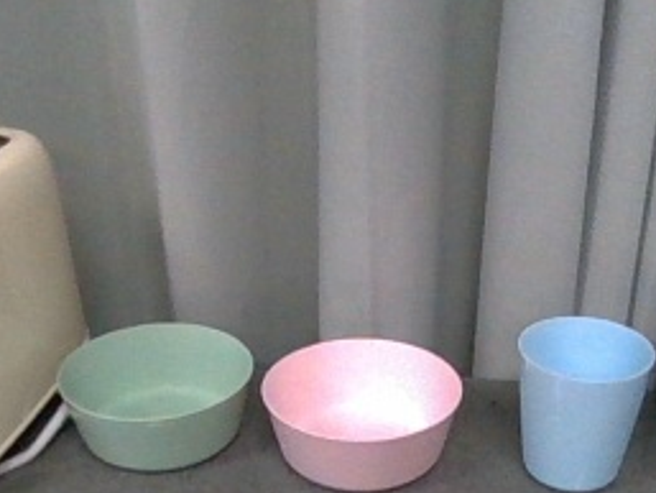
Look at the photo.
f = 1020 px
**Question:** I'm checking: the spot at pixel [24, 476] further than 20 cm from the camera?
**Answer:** yes

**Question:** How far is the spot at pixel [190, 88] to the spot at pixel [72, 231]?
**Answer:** about 15.0 cm

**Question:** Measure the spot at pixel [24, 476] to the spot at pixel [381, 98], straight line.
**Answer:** about 30.0 cm

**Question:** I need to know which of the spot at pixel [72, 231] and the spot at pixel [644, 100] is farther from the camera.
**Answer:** the spot at pixel [72, 231]

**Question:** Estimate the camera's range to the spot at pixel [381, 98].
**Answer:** about 60.5 cm

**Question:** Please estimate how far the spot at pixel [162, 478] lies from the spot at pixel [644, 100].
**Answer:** about 34.7 cm

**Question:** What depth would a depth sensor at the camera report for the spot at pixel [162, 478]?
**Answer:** about 57.6 cm

